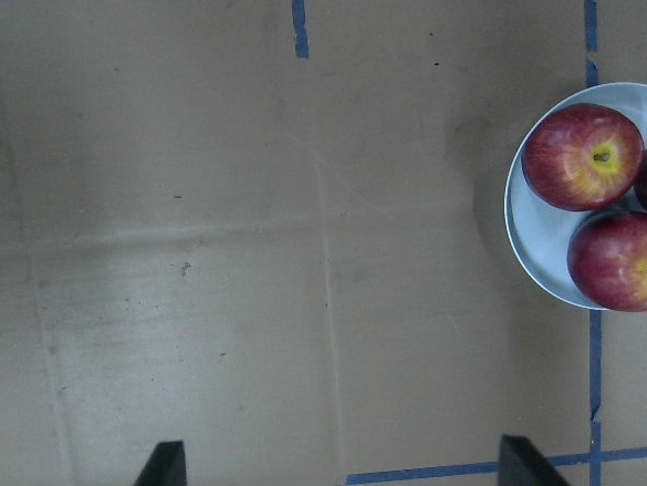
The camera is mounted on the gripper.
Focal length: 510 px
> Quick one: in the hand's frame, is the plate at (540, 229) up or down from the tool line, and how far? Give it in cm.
up: 6
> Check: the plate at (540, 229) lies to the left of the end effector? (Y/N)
N
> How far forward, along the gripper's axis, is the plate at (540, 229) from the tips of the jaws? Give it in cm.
28
